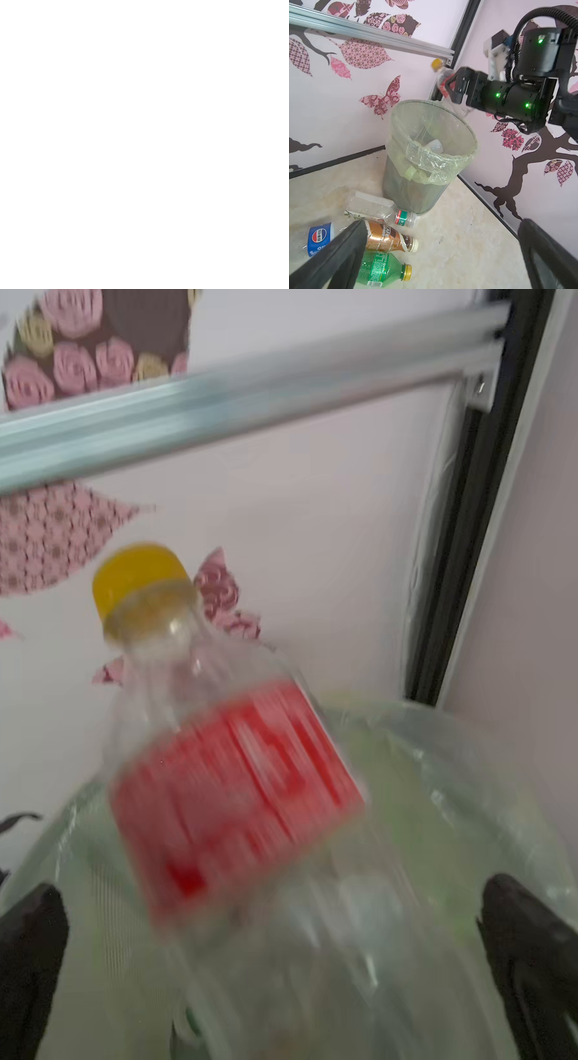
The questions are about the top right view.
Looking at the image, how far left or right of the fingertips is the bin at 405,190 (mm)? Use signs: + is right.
-100

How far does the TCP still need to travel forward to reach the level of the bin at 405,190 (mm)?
296

